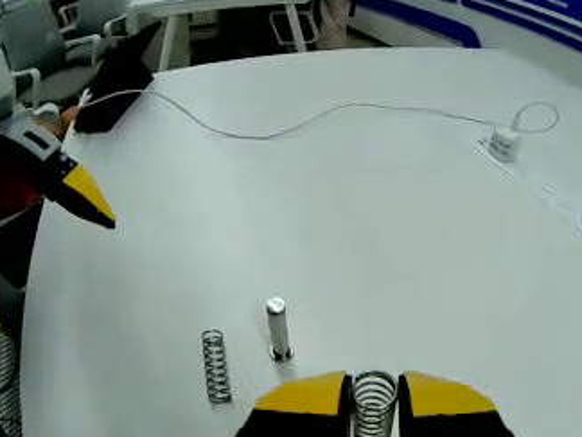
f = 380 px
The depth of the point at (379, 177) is 16.5 in.
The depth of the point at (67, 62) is 76.6 in.
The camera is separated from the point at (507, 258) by 12.4 in.
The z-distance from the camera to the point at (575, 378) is 8.2 in.
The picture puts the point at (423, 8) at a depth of 111.2 in.
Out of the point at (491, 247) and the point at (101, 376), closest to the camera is the point at (101, 376).
